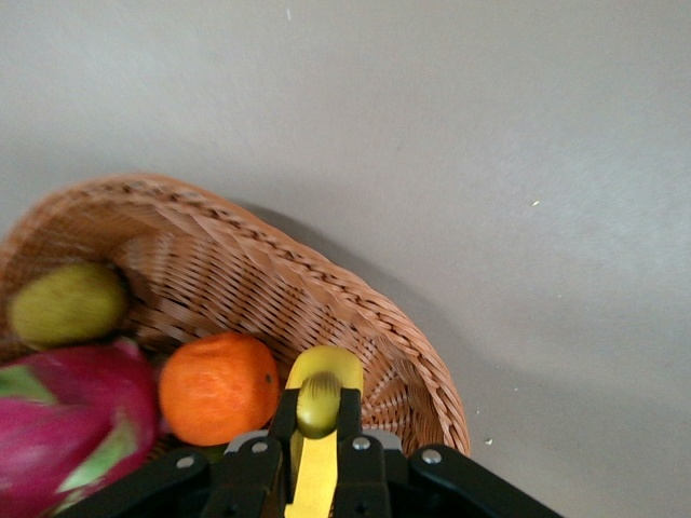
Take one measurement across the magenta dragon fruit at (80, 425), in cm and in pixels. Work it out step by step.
True span ≈ 8.5 cm
Endpoints: (80, 346), (80, 493)
Apparent span = 493 - 346 = 147 px
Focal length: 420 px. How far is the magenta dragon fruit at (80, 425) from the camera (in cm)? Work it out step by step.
Distance from the camera = focal length · true span / apparent span = 420 · 8.5 / 147 = 24.3 cm
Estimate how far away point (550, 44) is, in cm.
26.5
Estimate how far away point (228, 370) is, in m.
0.256
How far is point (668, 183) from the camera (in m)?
0.268
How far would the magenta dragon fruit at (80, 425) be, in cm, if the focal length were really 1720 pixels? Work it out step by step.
Distance from the camera = focal length · true span / apparent span = 1720 · 8.5 / 147 = 99.5 cm
